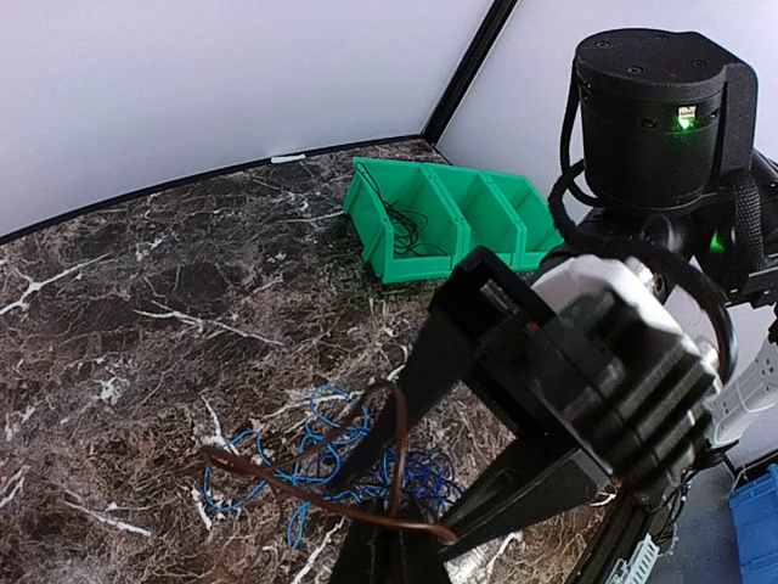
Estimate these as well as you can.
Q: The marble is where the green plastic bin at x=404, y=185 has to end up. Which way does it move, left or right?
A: Left
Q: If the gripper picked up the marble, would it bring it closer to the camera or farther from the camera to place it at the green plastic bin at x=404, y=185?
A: Farther
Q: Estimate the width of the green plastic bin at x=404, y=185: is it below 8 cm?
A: Nope
